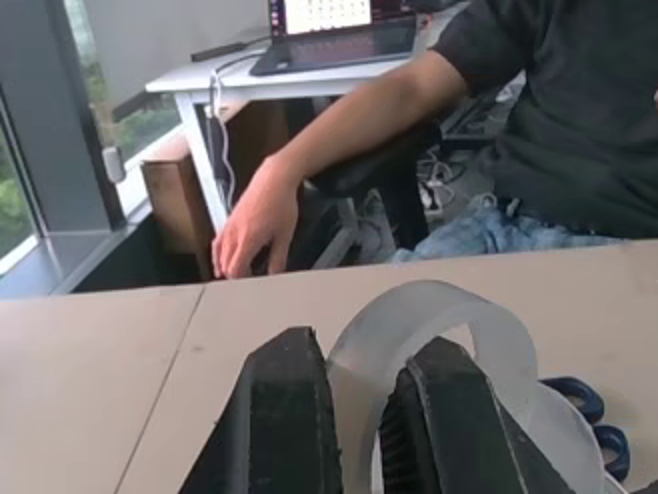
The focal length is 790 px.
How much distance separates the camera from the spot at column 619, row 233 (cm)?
The spot at column 619, row 233 sits about 94.9cm away.

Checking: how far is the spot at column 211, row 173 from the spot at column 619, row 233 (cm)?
My estimate is 82.3cm.

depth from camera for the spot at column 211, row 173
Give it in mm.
Somewhere near 1533mm.

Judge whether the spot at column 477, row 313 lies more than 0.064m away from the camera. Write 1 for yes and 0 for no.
1

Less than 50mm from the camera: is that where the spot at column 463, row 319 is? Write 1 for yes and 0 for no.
0

